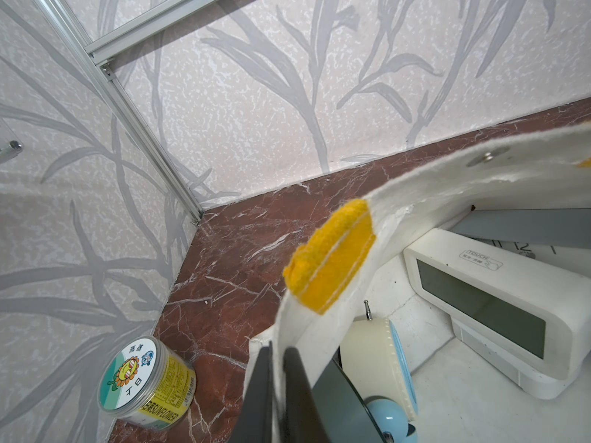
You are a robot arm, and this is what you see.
Tell me the distance between the white digital clock @ (495,299) and point (118,201).

My estimate is 60.9 cm.

Compute the depth of point (307,300) in camera coordinates.

Depth: 8.6 cm.

Camera distance of point (430,289)?

Estimated at 28.9 cm.

From where this photo was taken, how far away is the round cream-and-blue clock @ (377,344)?

Depth: 23.0 cm.

How big is the depth gap between point (478,88) and the white digital clock @ (495,299)?

31.9 cm more distance.

Does point (440,162) appear closer to the camera than point (118,201) in this picture?

Yes

Give the depth of point (368,48) relative to the camera.

Approximately 49.4 cm.

Taking depth into account, what's the distance between the round cream-and-blue clock @ (377,344) and point (440,162)?

Looks like 18.4 cm.

